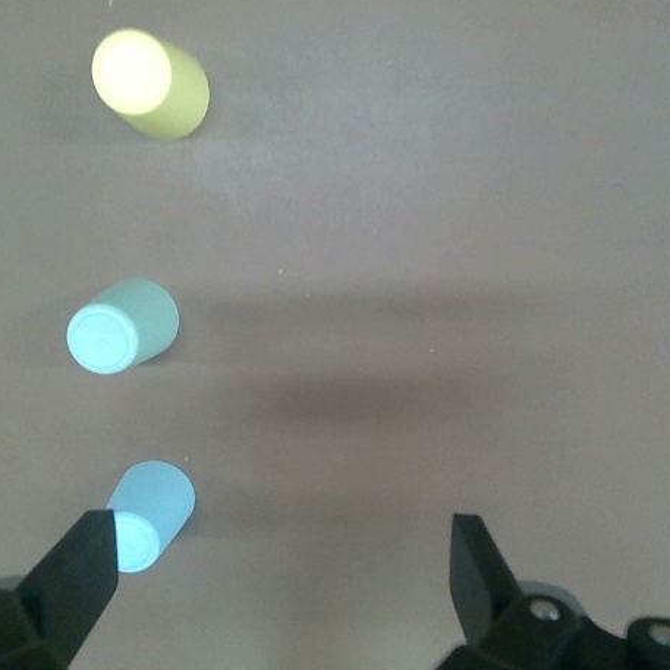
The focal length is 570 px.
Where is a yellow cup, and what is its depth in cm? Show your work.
Position in the image: (145, 76)
Endpoints: (131, 121), (169, 44)
Apparent size = √((169 − 131)² + (121 − 44)²) = 86 px
Actual size ≈ 6.2 cm
Depth = focal length × actual size ÷ apparent size = 570 × 6.2 ÷ 86 = 41.1 cm
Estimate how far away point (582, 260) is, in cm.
50.0
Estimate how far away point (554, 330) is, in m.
0.513
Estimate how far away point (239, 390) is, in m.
0.530
